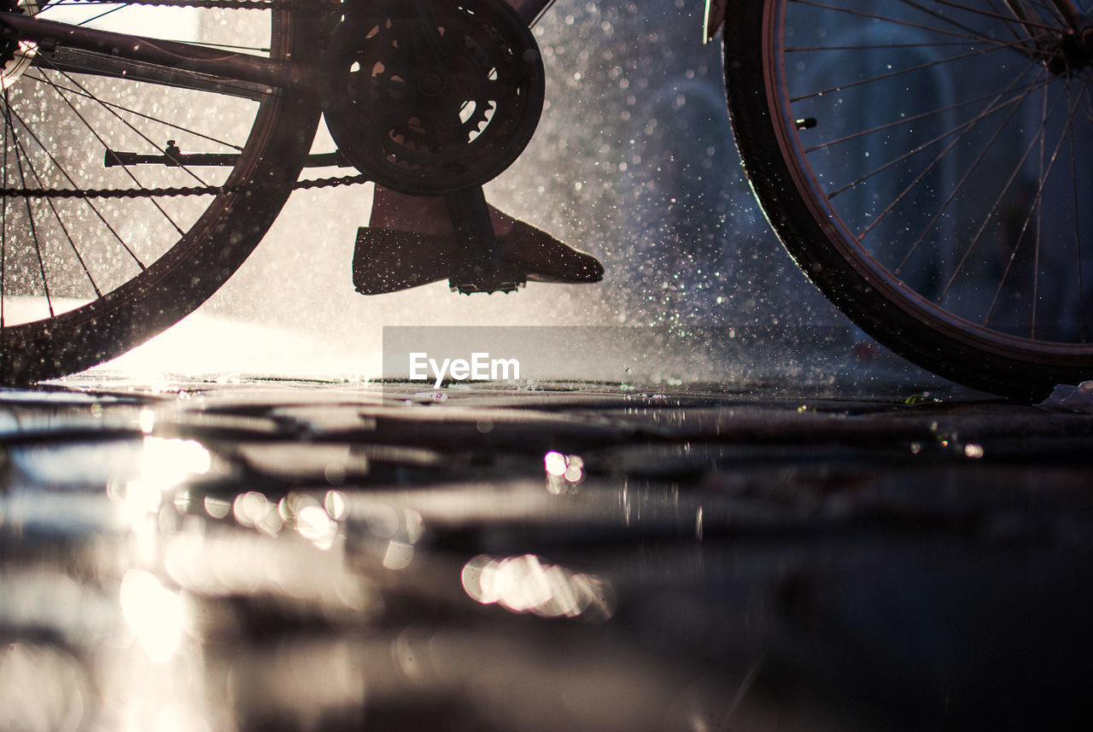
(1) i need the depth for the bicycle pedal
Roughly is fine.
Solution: ~31 inches
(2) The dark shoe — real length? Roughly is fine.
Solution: ~11 inches
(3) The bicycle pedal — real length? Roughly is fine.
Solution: ~3 inches
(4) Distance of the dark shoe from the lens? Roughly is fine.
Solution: ~32 inches
